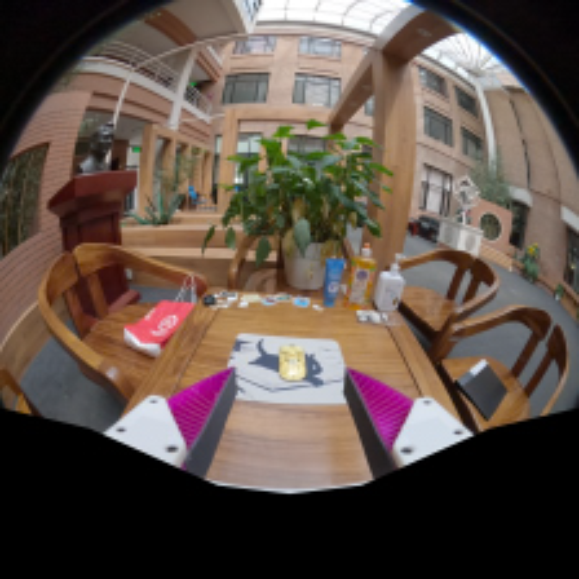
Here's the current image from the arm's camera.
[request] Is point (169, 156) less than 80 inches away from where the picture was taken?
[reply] no
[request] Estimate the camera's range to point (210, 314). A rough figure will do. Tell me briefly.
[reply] Approximately 25 inches.
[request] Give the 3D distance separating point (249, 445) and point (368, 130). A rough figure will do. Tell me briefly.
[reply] That's roughly 301 inches.
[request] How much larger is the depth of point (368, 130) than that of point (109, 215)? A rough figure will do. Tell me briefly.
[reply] Approximately 166 inches.
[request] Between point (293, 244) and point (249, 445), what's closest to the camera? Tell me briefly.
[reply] Point (249, 445), I think.
